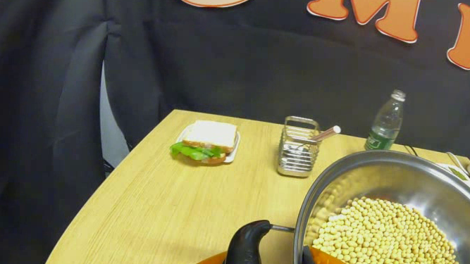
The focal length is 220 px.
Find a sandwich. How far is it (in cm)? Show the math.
Pixel: (209, 136)
Edges: (182, 138), (234, 145)
Apparent size = √((234 − 182)² + (145 − 138)²) = 52 px
Real size ≈ 11.1 cm
Distance = focal length × real size / apparent size = 220 × 11.1 / 52 = 47.0 cm
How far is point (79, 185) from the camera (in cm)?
62.0
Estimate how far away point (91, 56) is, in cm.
51.9
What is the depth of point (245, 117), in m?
0.803
